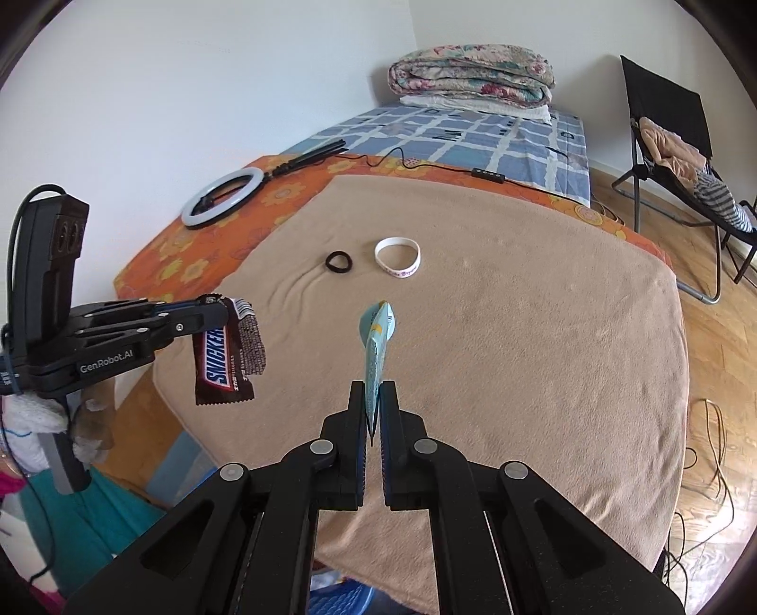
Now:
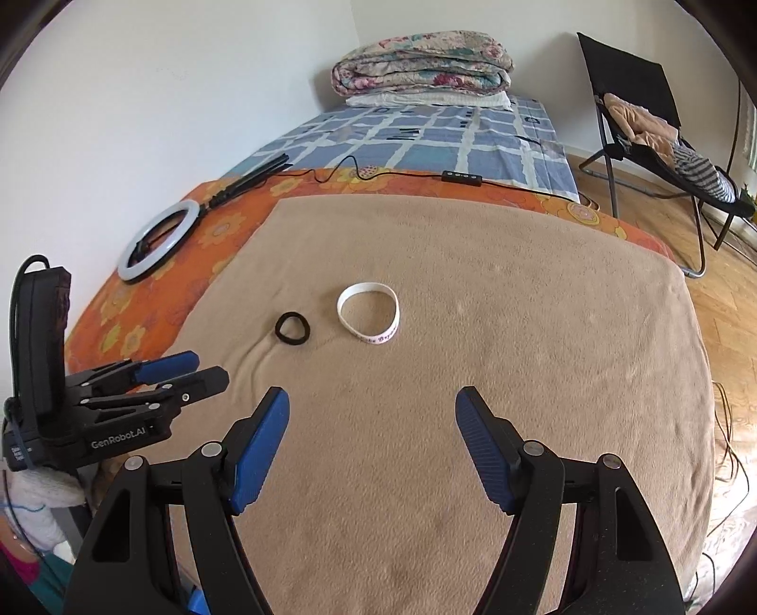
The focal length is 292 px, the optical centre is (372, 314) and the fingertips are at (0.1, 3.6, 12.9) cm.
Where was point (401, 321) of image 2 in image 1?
[421, 266]
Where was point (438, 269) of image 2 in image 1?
[454, 236]
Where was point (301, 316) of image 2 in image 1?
[347, 254]
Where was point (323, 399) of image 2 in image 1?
[353, 311]
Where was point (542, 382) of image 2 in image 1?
[521, 320]
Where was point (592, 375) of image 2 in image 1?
[565, 325]
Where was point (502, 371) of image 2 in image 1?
[490, 307]
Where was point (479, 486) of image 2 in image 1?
[461, 381]
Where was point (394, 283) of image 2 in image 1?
[419, 241]
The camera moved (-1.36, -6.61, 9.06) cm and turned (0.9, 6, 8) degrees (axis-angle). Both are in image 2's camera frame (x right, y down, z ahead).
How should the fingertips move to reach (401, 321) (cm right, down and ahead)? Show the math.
Match in image 1: (421, 266)
Lens distortion: small
Corrected for the turn = (421, 266) rotated by (-0.9, -6, -8) degrees = (383, 267)
Disparity in y = 267 - 321 = -54 px
Pixels from centre = 267 - 314 = -47 px
Depth = (focal length × move down - pixels from centre × move ahead) / disparity = (292 × (-6.61) - (-47) × 9.06) / (-54) = (-1930.12 - (-425.82)) / (-54) = -1504.3 / (-54) = 27.9 cm
Right of the camera = (x - centre x) × depth / focal length = (401 - 372) × 27.9 / 292 = 2.8 cm
Down from the camera = (y - centre y) × depth / focal length = (321 - 314) × 27.9 / 292 = 0.7 cm
Offset = (right, down, depth) - fingertips = (2.8, 0.7, 27.9) - (0.1, 3.6, 12.9) = (2.7, -2.9, 15.0) cm
Between the fingers? no
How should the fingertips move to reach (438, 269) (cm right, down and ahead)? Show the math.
Match in image 1: (454, 236)
Lens distortion: too large to triangulate
Depth ≈ 30.3 cm
Right of the camera ≈ 7.0 cm
Down from the camera ≈ -4.8 cm
Offset = (right, down, depth) - fingertips = (7.0, -4.8, 30.3) - (0.1, 3.6, 12.9) = (6.9, -8.4, 17.4) cm
Between the fingers? no
